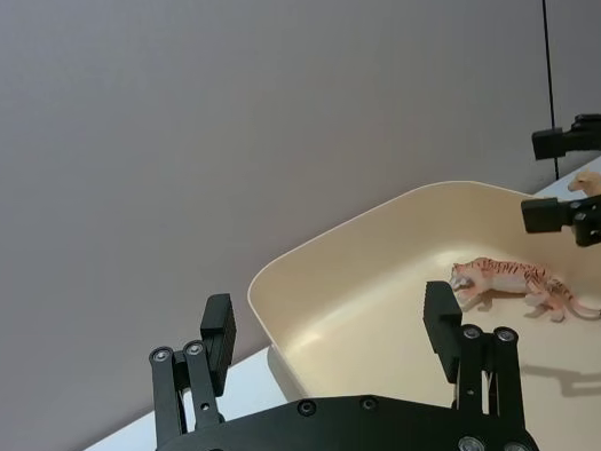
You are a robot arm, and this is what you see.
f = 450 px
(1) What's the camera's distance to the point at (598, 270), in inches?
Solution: 13.3in
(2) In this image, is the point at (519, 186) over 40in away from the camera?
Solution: no
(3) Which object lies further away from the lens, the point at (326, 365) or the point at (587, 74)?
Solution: the point at (587, 74)
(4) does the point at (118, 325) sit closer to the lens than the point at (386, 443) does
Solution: no
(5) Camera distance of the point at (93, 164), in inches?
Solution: 12.4in
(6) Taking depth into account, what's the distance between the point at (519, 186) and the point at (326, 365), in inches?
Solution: 12.6in
